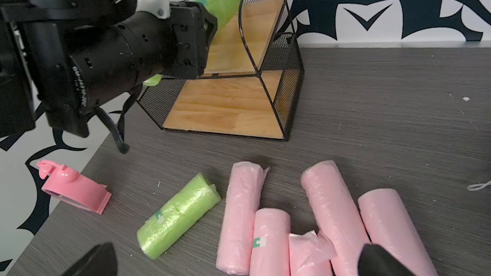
Suppose a straight sweep across the picture passes the lime-green roll located at <196, 198> and then the labelled pink roll located at <332, 205>. Does it end on the right or left side?
=> right
If a divider were set up midway between the labelled pink roll located at <332, 205> and the lime-green roll located at <196, 198>, which compartment would the lime-green roll located at <196, 198> end up in, from the camera's view: right or left?
=> left
